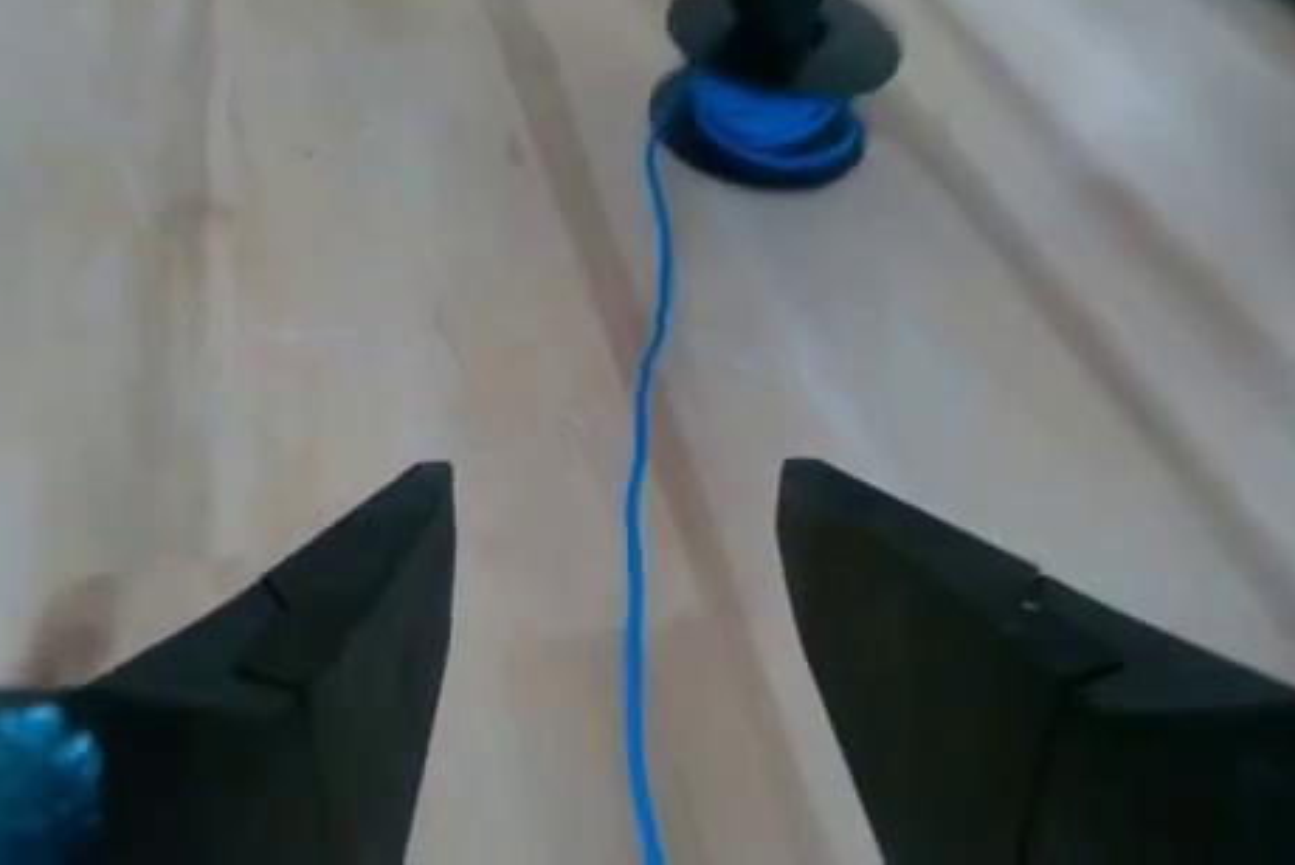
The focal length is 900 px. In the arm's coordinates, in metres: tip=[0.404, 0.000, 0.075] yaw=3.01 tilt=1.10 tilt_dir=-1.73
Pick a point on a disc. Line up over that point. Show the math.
Disc: pixel (769, 119)
Where the gripper would land: (573, 740)
Gap right in the picture ~ 0.059 m
Gap up in the picture ~ 0.165 m
Picture right, in the arm's axes = (cos(yaw), sin(yaw)) = (cos(3.01), sin(3.01)) = (-0.991, 0.131)
Picture up, in the arm's axes = (-sin(yaw), cos(yaw)) = (-0.131, -0.991)
Move = gap right * picture right + gap up * picture up = 0.059 * (-0.991, 0.131) + 0.165 * (-0.131, -0.991) = (-0.080, -0.156) m
Target = tip + move = (0.404, 0.000) + (-0.080, -0.156) = (0.324, -0.156) m
Distance to move = sqrt((-0.080)**2 + (-0.156)**2) = 0.175 m
Lined up to begin with (within 0.02 m)? 0.175 >= 0.02, so no
